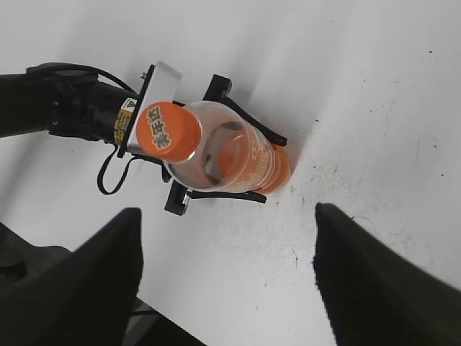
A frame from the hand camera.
The gap from the gripper tips to the bottle @ (x=209, y=148) is around 3.6 inches.
The lateral move that lines the hand up with the orange cap @ (x=168, y=130) is 1.1 inches left.
The TCP, moving up or down in the tool frame to center on the orange cap @ (x=168, y=130), needs to go 0.5 inches up.
